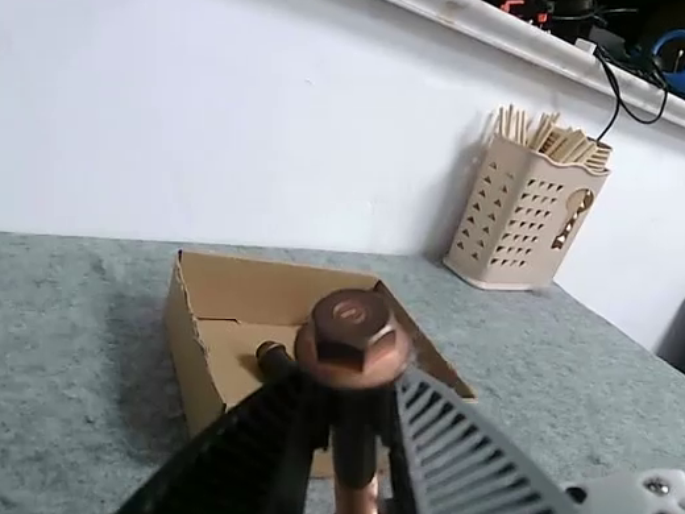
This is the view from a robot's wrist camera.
1. So how far away from us is the spot at (103, 5) in this picture in cm? No need to be exact. Don't use digits.
Forty-two centimetres.
2. So how far away from us is the spot at (669, 293) in this picture in cm? No need to be exact. Don't use digits.
One hundred six centimetres.
3. So how far away from us is the spot at (535, 8) in this picture in cm? No need to be exact. Don't use digits.
Sixty-seven centimetres.
4. So how far away from us is the spot at (453, 347) in this picture in cm? No need to be exact. Don't use digits.
Fifty-one centimetres.
5. So how far away from us is the spot at (416, 290) in this picture in cm? No need to be exact. Don't use digits.
Sixty centimetres.
6. So how far away from us is the spot at (677, 360) in this picture in cm? No need to be exact. Don't use digits.
One hundred twenty-two centimetres.
7. Can you measure the spot at (416, 290) to the spot at (103, 5) in cm? No need to be exact. Don't use digits.
Thirty-six centimetres.
8. The spot at (677, 360) and the spot at (565, 152): distance in cm? No need to be exact. Don't use digits.
Seventy-seven centimetres.
